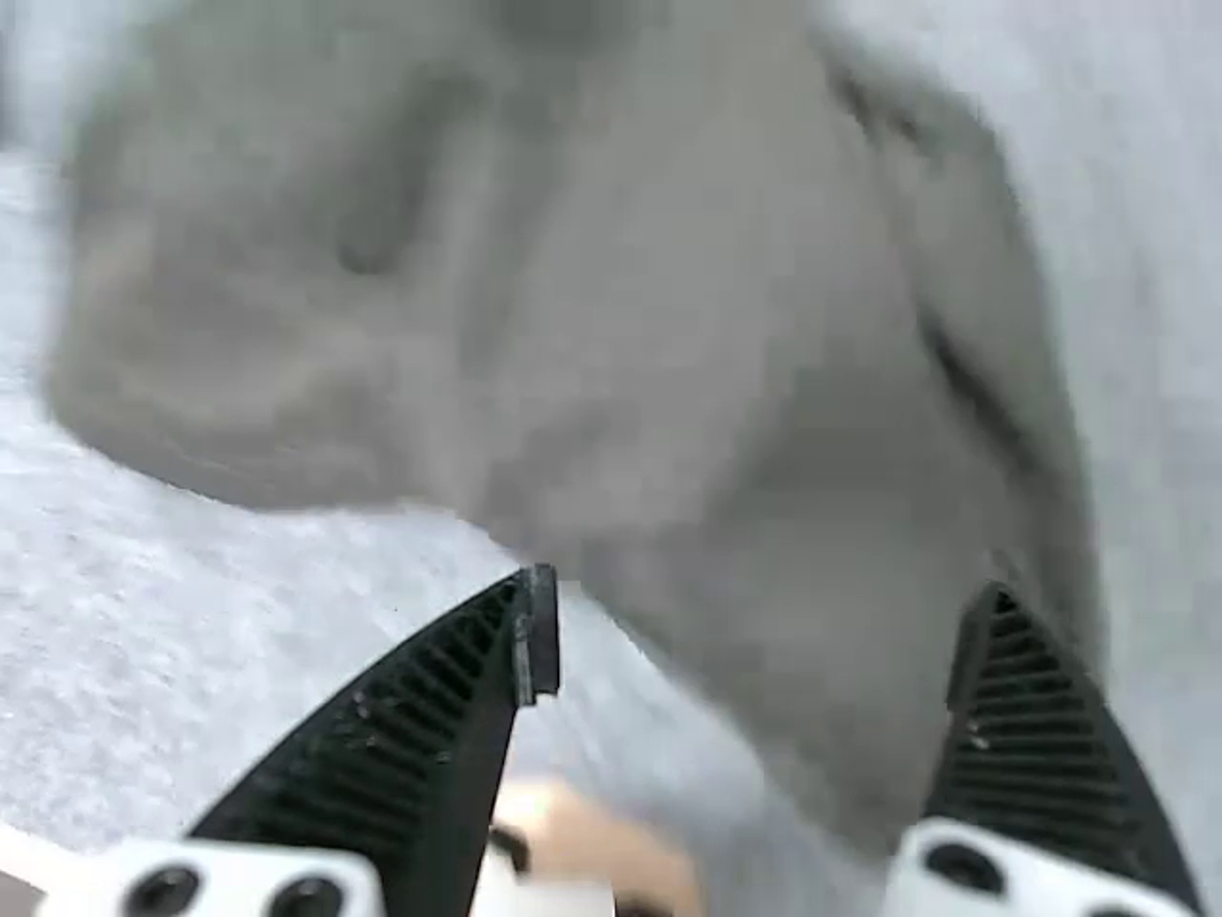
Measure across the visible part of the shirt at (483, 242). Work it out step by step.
Physical span ≈ 29.7 cm
Edges: (130, 54), (1092, 567)
Span in pixels = √((1092 - 130)² + (567 - 54)²) = 1090 px
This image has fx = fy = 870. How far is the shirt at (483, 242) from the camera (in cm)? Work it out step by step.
Depth = focal length × physical span / span in pixels = 870 × 29.7 / 1090 = 23.7 cm
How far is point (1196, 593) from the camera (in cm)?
25.2
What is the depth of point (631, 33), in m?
0.224
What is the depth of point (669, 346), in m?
0.239
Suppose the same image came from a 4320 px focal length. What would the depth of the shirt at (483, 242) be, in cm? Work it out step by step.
Depth = focal length × physical span / span in pixels = 4320 × 29.7 / 1090 = 117.7 cm
